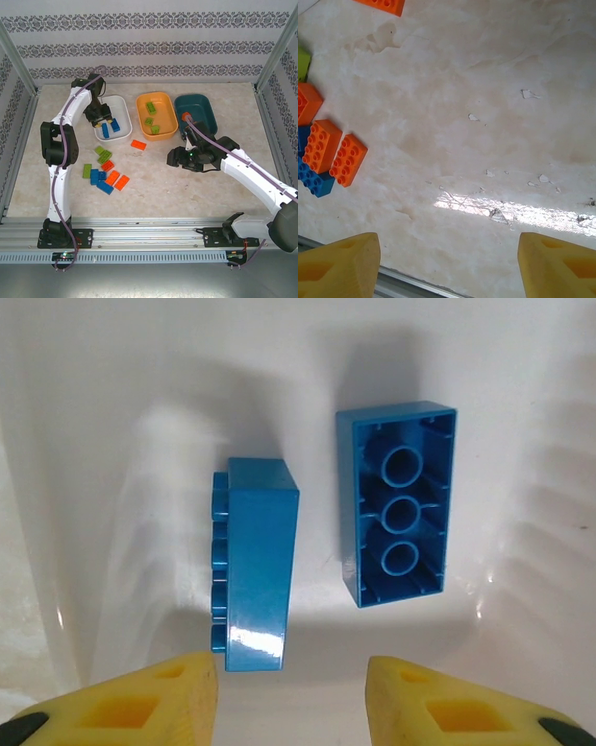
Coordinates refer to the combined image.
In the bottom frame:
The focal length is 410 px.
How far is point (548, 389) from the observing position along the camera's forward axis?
0.456 feet

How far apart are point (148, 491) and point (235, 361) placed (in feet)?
0.166

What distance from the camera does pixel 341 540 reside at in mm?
155

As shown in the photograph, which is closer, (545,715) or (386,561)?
(545,715)

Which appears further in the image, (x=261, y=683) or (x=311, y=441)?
(x=261, y=683)

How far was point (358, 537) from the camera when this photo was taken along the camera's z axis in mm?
136

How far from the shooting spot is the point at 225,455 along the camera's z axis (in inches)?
5.29

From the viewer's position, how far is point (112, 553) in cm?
14.3

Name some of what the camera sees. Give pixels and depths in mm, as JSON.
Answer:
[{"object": "white dish", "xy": [58, 427], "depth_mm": 124}]

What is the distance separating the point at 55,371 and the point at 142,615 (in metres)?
0.090

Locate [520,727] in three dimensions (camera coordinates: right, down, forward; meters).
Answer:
(0.034, 0.031, 0.062)

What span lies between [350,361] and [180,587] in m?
0.098

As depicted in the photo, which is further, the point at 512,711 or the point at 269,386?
the point at 269,386

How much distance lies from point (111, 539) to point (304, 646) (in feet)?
0.292

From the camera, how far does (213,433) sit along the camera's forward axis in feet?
0.428

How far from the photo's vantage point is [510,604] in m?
0.168

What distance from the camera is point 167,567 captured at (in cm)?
14.8

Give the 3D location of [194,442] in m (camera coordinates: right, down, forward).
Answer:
(-0.033, -0.025, 0.131)
